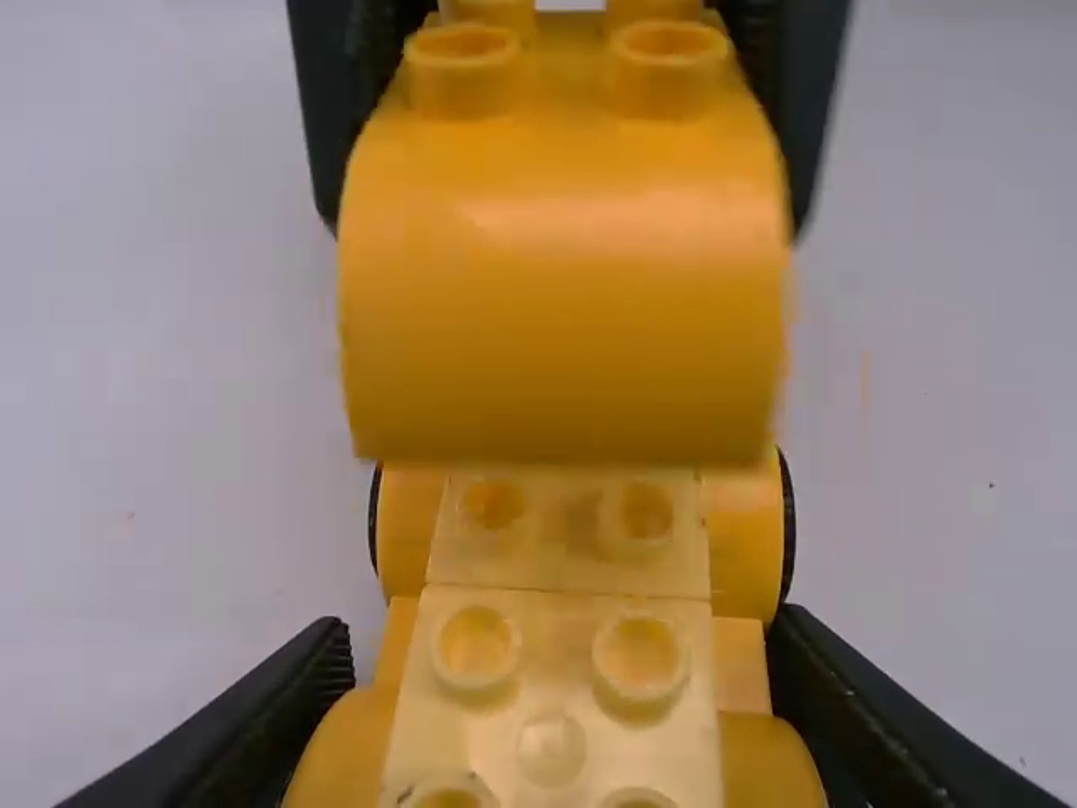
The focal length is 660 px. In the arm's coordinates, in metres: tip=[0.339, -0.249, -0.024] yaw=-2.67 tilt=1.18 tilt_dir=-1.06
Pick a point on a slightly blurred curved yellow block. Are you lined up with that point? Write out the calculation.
Slightly blurred curved yellow block: pixel (564, 322)
Where the gripper would land if lowered straight down: (556, 648)
Error right in the image ≈ 0.008 m
Error up in the image ≈ -0.001 m
Image right, in the arm's axes = (cos(yaw), sin(yaw)) = (cos(-2.67), sin(-2.67)) = (-0.891, -0.454)
Image up, in the arm's axes = (-sin(yaw), cos(yaw)) = (0.454, -0.891)
Move = error right × image right + error up × image up = 0.008 × (-0.891, -0.454) + (-0.001) × (0.454, -0.891) = (-0.008, -0.003) m
New position = tip + move = (0.339, -0.249) + (-0.008, -0.003) = (0.331, -0.252) m
Distance to move = √((-0.008)² + (-0.003)²) = 0.009 m
Lined up (within 0.02 m)? 0.009 < 0.02, so yes
